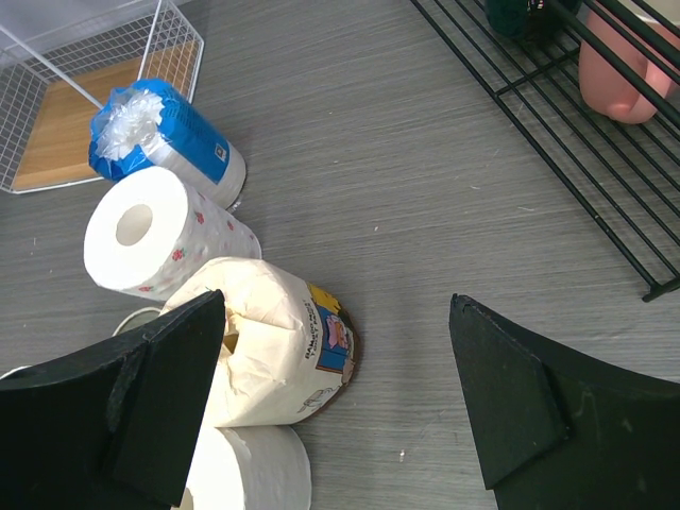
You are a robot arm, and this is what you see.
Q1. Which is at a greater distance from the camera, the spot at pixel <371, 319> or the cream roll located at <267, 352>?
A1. spot at pixel <371, 319>

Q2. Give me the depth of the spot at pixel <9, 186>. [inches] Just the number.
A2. 24.5

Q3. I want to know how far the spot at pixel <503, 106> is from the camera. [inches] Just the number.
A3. 14.8

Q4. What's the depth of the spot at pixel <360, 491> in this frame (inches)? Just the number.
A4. 12.7

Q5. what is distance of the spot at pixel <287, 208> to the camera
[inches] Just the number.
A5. 17.1

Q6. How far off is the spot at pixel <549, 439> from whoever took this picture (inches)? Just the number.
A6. 3.1

